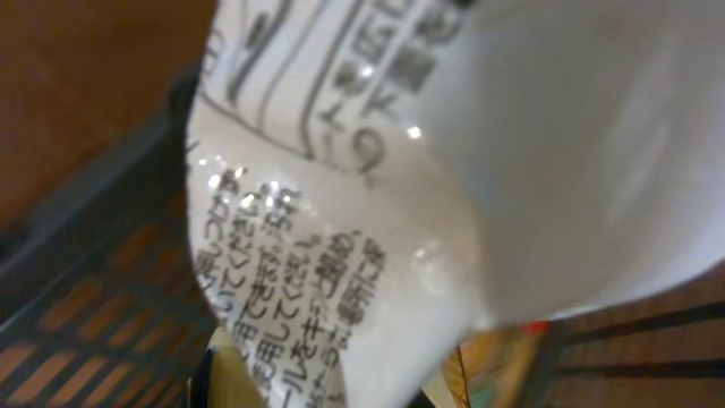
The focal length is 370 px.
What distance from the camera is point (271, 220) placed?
7.9 centimetres

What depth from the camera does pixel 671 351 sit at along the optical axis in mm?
347
